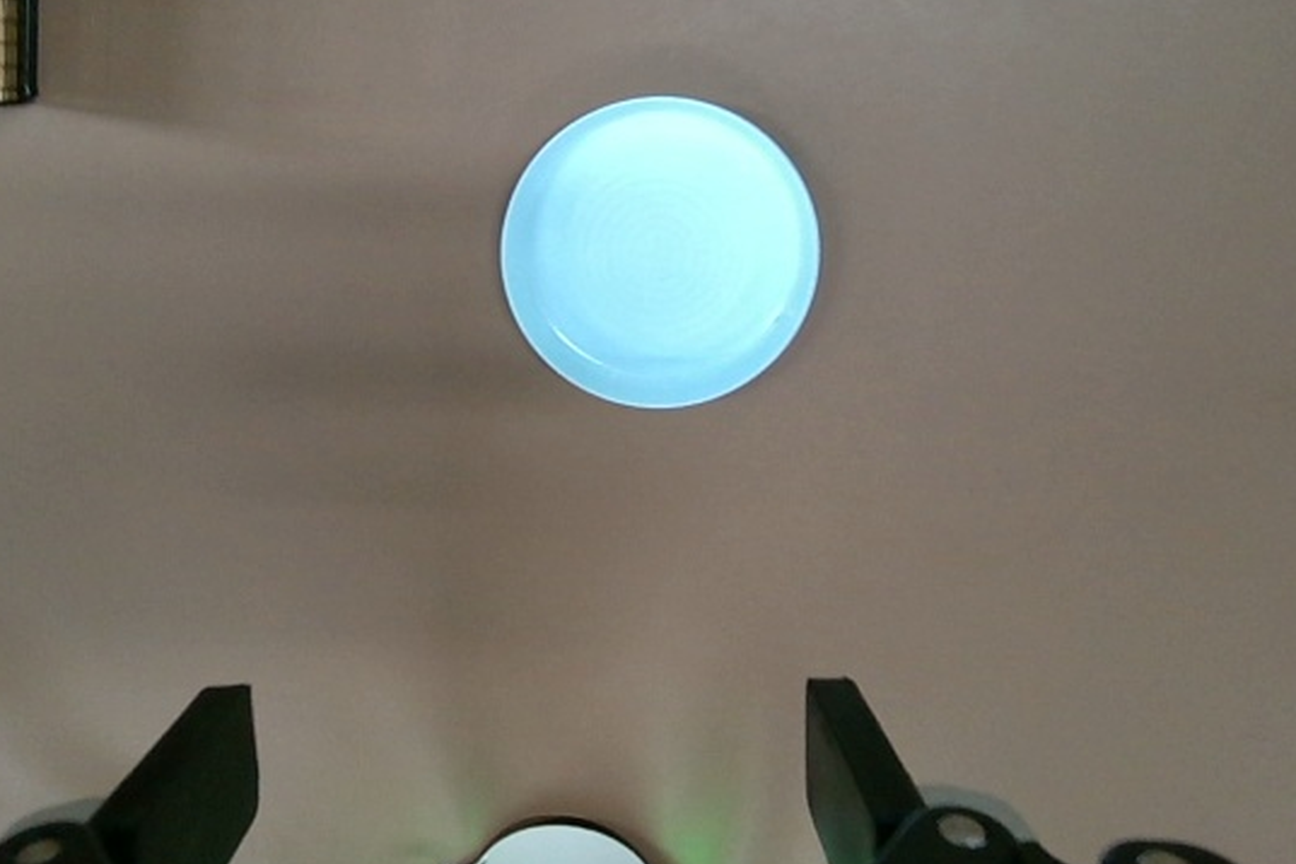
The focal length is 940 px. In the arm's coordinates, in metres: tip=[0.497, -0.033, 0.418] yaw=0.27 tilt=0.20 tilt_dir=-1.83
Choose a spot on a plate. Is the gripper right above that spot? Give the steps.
Plate: at (660, 235)
Spot straight below the gripper: (637, 259)
Offset right in the image ≈ 0.013 m
Offset up in the image ≈ 0.015 m
Image right, in the arm's axes = (cos(yaw), sin(yaw)) = (cos(0.27), sin(0.27)) = (0.964, 0.267)
Image up, in the arm's axes = (-sin(yaw), cos(yaw)) = (-0.267, 0.964)
Move = offset right × image right + offset up × image up = 0.013 × (0.964, 0.267) + 0.015 × (-0.267, 0.964) = (0.009, 0.018) m
Target = tip + move = (0.497, -0.033) + (0.009, 0.018) = (0.506, -0.015) m
Distance to move = √(0.009² + 0.018²) = 0.02012 m
Lined up (within 0.02 m)? 0.02012 ≥ 0.02, so no
